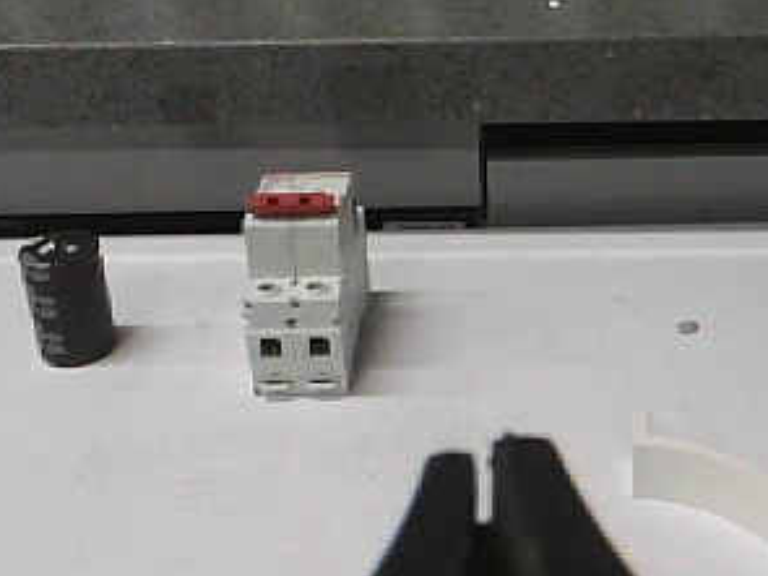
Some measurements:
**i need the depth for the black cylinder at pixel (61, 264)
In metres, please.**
0.488m

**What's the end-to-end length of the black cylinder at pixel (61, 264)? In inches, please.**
2.0in

